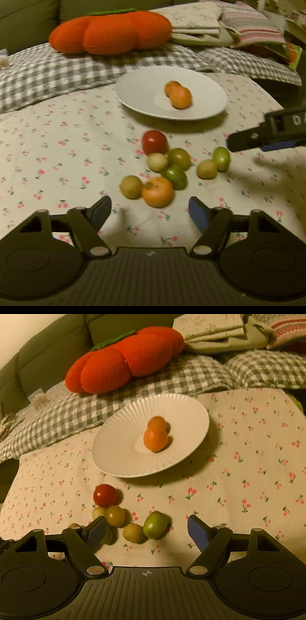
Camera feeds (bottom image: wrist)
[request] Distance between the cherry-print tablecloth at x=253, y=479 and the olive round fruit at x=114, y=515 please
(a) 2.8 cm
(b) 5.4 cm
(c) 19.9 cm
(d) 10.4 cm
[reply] c
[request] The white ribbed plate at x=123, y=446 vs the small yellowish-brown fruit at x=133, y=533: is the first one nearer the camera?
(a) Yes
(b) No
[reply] b
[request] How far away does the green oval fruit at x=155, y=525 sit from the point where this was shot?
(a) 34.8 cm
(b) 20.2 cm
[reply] b
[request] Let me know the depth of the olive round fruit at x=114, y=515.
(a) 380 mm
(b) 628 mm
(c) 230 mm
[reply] c
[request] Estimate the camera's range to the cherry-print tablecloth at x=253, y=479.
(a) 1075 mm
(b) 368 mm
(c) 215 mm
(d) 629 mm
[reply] c
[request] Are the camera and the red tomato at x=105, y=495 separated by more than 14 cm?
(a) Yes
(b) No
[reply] a
